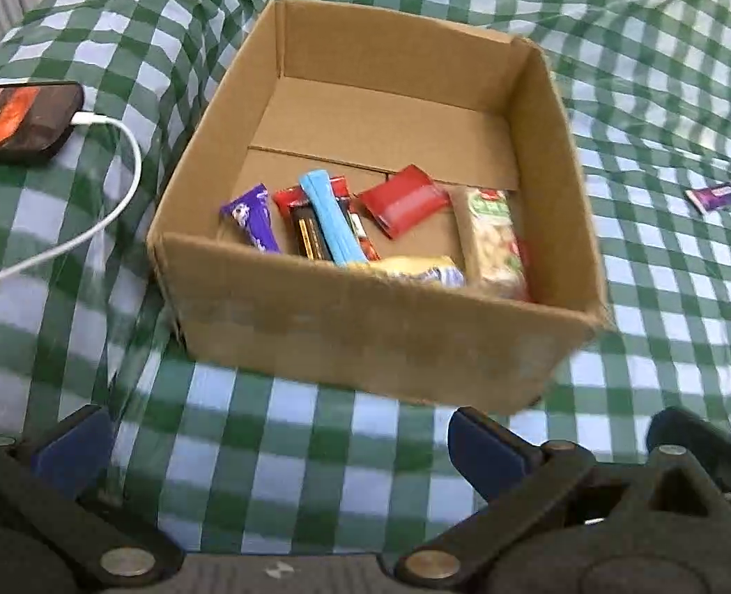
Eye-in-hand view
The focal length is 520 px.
From where the picture was taken, the surface at 568,203 is about 377 mm away.
The range from the camera to the surface at 205,44 is 499 mm.
The depth of the surface at 506,222 is 428 mm.
The distance from the camera to the surface at 88,109 is 325 mm.
The surface at 512,94 appears at a camera distance of 536 mm.
